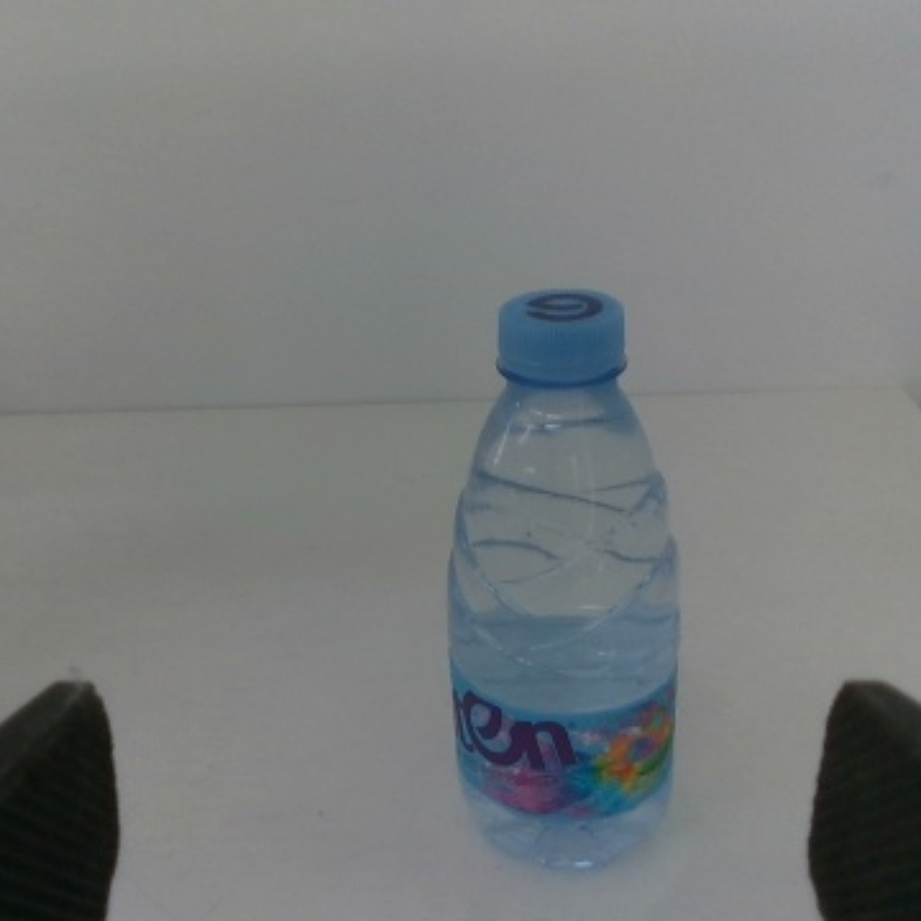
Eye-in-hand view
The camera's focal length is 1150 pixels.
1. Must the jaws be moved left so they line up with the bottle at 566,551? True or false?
False
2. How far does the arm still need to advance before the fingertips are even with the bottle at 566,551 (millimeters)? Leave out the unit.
170
